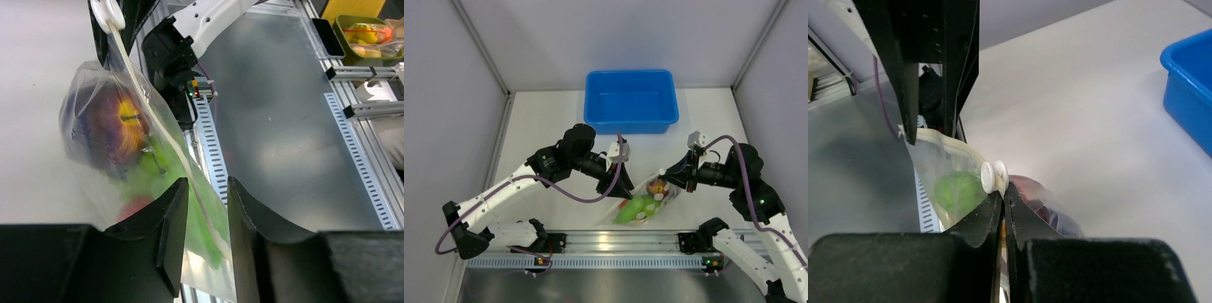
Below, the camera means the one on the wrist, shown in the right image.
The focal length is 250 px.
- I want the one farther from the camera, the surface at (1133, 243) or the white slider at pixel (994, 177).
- The white slider at pixel (994, 177) is the farther one.
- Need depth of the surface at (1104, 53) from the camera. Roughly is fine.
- Maybe 64 centimeters.
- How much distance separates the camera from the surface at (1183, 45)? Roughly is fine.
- Estimated at 44 centimeters.
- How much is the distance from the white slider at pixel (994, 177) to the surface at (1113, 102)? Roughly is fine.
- Just about 51 centimeters.
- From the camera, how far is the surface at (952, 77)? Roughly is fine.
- Close to 18 centimeters.
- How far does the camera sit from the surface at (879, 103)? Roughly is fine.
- Roughly 72 centimeters.
